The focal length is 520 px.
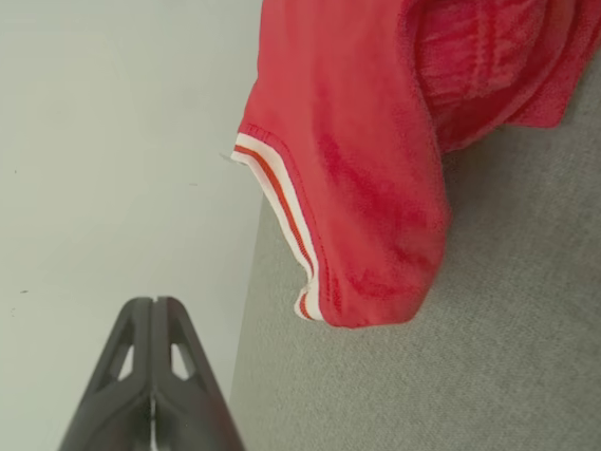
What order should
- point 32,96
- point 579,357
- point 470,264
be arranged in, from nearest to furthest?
point 579,357, point 470,264, point 32,96

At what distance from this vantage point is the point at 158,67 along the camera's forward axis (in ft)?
1.677

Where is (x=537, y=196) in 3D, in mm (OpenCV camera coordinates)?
(70, -8, 178)

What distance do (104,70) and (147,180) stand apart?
125 mm

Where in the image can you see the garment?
(393, 80)

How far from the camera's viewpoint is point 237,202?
0.601 metres

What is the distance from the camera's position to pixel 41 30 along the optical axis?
46.5cm

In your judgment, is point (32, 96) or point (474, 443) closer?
point (474, 443)

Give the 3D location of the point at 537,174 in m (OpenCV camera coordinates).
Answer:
(0.070, -0.015, 0.179)

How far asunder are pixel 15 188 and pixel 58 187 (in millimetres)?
47

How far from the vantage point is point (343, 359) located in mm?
279

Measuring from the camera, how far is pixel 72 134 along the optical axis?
1.689 feet

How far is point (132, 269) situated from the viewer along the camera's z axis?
1.969 feet

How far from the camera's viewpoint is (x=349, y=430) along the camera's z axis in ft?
0.893

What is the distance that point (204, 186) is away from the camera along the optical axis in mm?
582

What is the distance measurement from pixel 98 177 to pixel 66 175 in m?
0.036

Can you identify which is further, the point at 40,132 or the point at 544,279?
the point at 40,132

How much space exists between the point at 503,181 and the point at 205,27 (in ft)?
1.299
